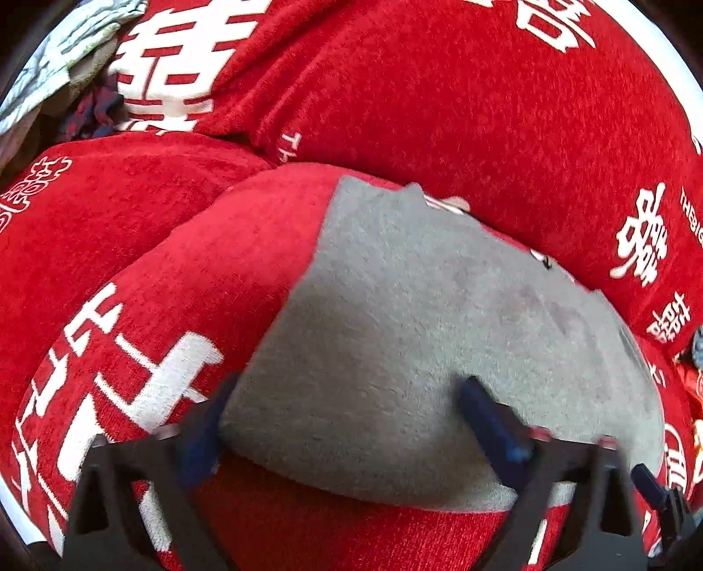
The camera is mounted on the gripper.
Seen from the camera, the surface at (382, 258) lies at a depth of 163 mm.
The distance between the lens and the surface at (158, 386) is 96 mm.
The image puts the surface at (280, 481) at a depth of 87 mm.
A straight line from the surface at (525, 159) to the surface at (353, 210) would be 237 mm long.
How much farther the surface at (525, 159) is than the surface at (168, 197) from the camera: 35 mm.
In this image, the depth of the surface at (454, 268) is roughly 180 mm.
